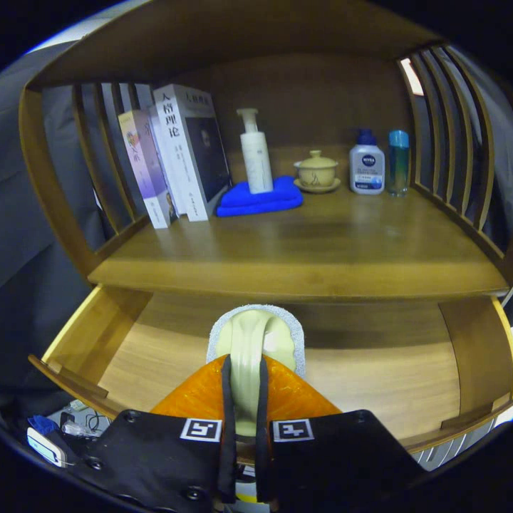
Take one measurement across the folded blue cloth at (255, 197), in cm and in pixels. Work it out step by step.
Real size: about 12.8 cm
Edge pixels: (219, 203), (300, 190)
Size in pixels = sqrt((300 - 219)^2 + (203 - 190)^2) = 82 px
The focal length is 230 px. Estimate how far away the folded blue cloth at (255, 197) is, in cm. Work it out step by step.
Depth = focal length * real size / size in pixels = 230 * 12.8 / 82 = 35.9 cm
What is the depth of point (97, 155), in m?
0.27
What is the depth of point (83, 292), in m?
0.73
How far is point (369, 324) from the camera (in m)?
0.27
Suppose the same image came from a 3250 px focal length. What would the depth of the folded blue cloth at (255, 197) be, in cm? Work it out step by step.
Depth = focal length * real size / size in pixels = 3250 * 12.8 / 82 = 507.3 cm
